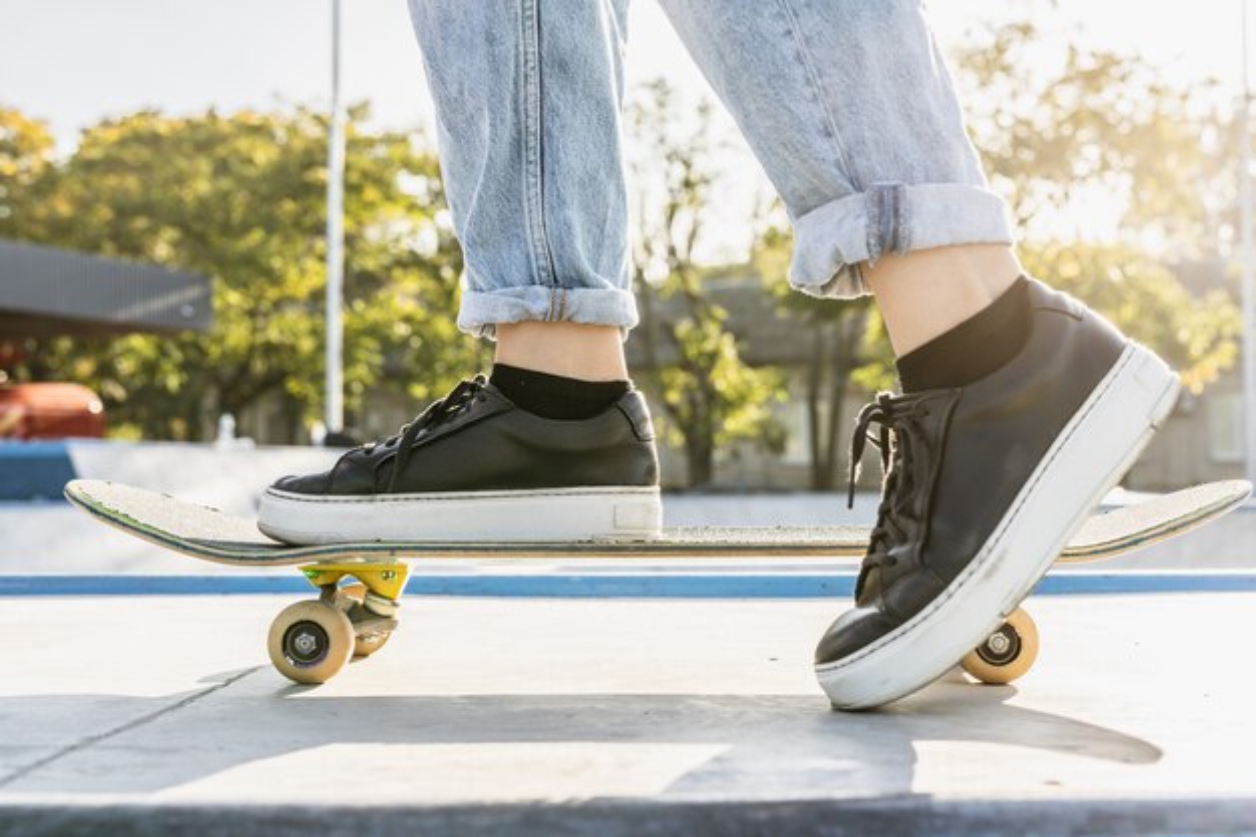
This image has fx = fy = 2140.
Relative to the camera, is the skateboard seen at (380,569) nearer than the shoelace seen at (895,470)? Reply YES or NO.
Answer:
NO
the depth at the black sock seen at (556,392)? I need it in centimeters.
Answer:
141 centimetres
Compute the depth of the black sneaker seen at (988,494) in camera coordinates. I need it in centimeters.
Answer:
125 centimetres
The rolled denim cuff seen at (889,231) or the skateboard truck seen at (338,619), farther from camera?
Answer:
The skateboard truck
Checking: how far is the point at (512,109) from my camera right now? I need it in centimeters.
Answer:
140 centimetres
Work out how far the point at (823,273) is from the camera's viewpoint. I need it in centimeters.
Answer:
128 centimetres
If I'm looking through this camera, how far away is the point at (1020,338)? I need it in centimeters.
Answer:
127 centimetres
